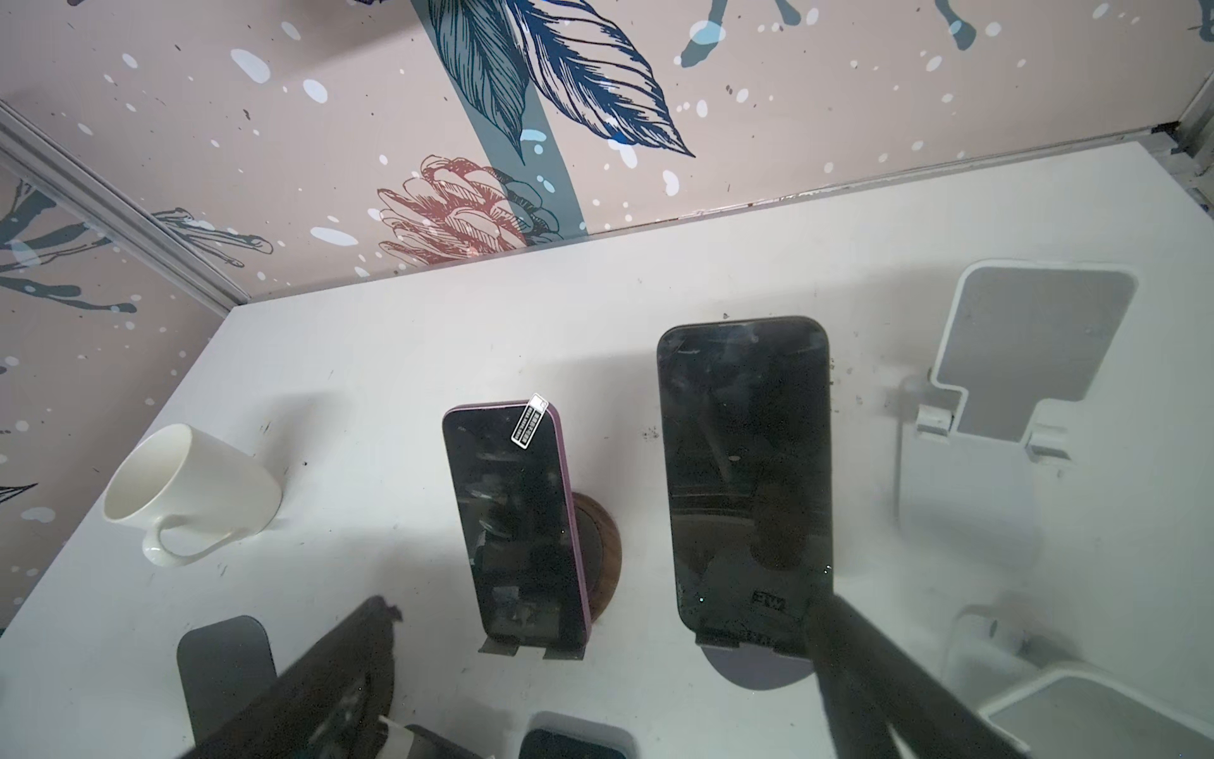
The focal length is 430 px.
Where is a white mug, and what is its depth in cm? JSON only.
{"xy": [187, 483], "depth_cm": 35.0}
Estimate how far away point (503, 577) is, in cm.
25.7
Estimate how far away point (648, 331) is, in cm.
40.9
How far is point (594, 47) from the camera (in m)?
0.40
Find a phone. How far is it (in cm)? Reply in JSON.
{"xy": [512, 481], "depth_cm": 24.2}
